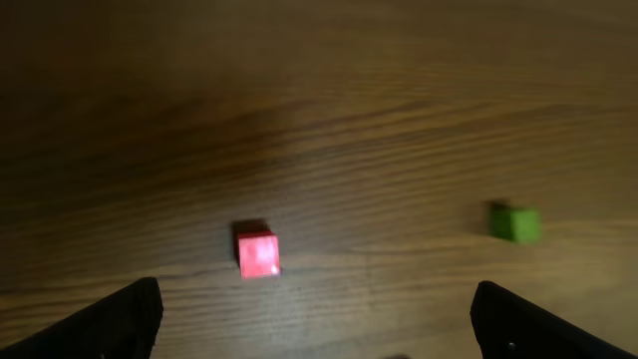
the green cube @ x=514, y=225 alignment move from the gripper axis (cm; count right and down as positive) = (17.1, 9.2)
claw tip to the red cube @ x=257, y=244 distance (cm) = 13.9
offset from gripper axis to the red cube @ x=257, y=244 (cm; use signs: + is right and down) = (-4.6, 6.9)
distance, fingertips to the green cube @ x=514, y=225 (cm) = 26.6
